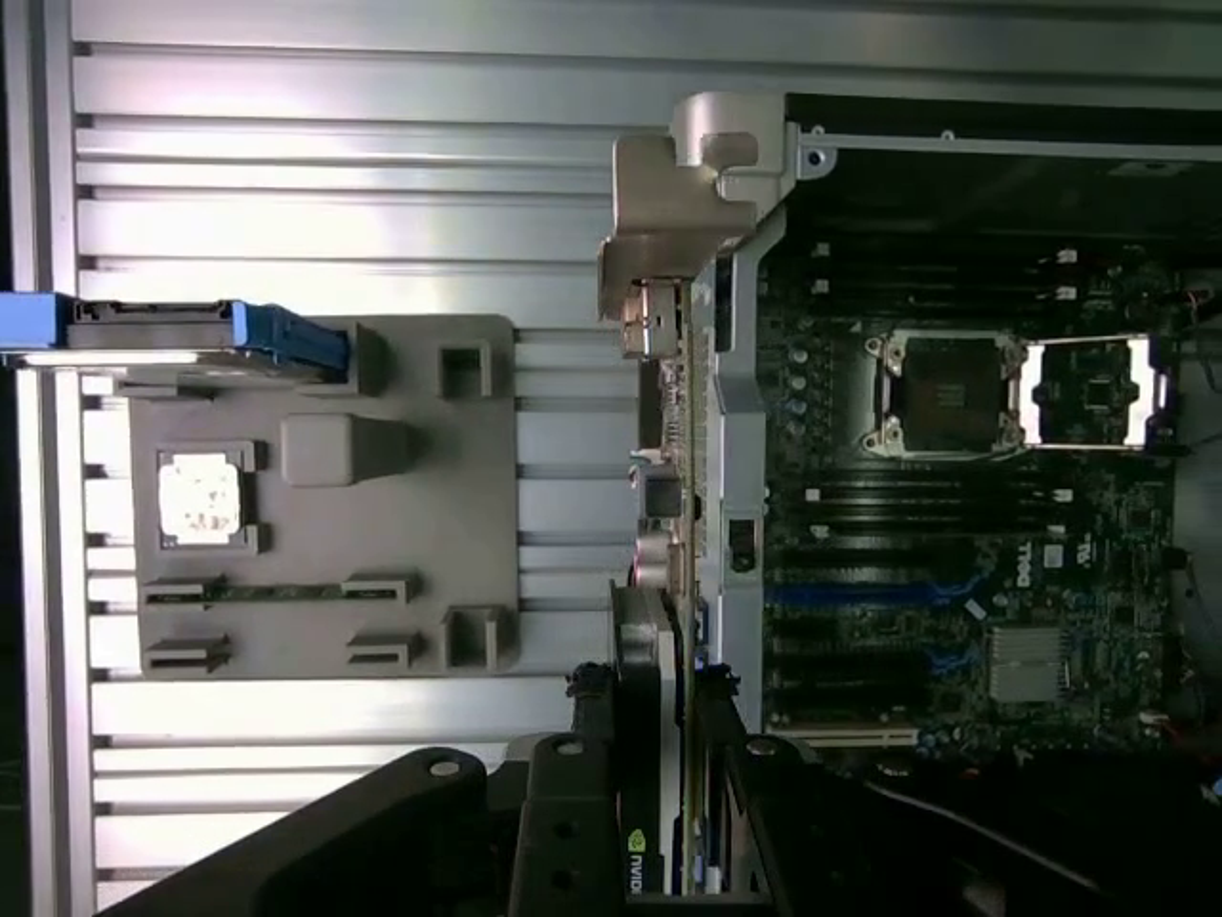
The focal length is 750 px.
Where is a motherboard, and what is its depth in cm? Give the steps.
Pixel: (969, 392)
Edge pixels: (966, 757), (976, 237)
Size in pixels = √((976 − 966)² + (757 − 237)²) = 520 px
Physical size ≈ 31.0 cm
Depth = focal length × physical size / size in pixels = 750 × 31.0 / 520 = 44.7 cm
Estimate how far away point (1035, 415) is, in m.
0.430
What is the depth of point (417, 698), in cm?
45.3
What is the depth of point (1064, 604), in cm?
45.0
